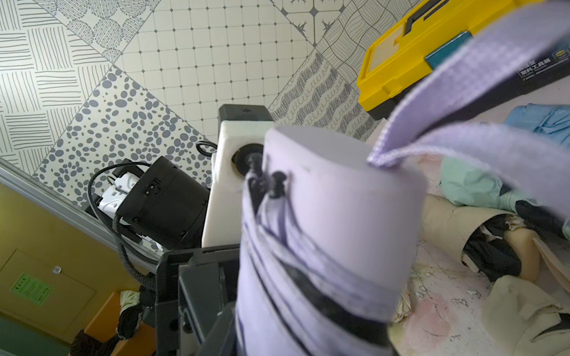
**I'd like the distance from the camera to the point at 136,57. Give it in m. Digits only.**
0.641

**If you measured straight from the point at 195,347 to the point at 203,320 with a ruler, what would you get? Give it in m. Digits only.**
0.026

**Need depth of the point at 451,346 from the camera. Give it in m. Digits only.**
0.340

